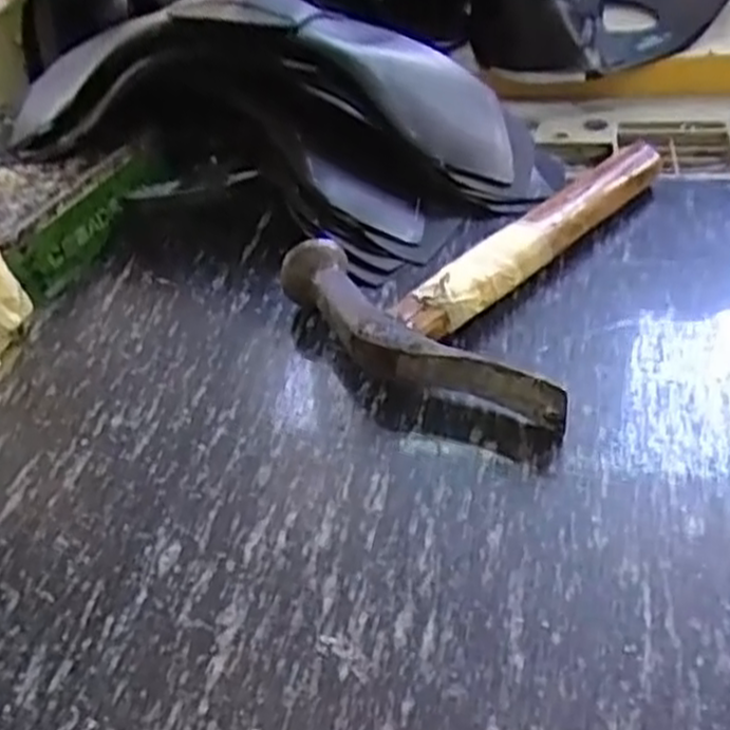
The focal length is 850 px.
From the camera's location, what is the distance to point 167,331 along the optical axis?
1.308 ft

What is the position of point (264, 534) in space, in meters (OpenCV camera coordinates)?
(-0.035, 0.059, 0.300)

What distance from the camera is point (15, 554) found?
0.997 feet

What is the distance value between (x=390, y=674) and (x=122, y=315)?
0.767ft

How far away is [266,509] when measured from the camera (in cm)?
30.8

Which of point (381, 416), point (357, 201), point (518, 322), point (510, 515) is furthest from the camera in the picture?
point (357, 201)

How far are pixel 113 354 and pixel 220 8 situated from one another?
202 millimetres

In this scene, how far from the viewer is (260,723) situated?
0.247 meters

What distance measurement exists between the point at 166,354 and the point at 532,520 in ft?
0.606

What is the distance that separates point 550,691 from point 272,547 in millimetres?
104

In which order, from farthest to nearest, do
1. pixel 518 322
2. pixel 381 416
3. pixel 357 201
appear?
1. pixel 357 201
2. pixel 518 322
3. pixel 381 416

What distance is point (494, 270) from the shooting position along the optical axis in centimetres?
36.9

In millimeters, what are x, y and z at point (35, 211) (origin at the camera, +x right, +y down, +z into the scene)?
(-172, -80, 445)

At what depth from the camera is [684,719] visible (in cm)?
23.5

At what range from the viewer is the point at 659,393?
1.099ft

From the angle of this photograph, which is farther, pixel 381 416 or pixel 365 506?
pixel 381 416

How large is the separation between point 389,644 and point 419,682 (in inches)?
0.62

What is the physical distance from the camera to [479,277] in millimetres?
364

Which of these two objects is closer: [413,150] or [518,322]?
[518,322]

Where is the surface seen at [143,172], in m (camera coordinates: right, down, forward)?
(-0.133, -0.116, 0.511)

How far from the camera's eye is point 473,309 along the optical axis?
367 millimetres

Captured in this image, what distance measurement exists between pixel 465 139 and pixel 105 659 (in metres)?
0.322
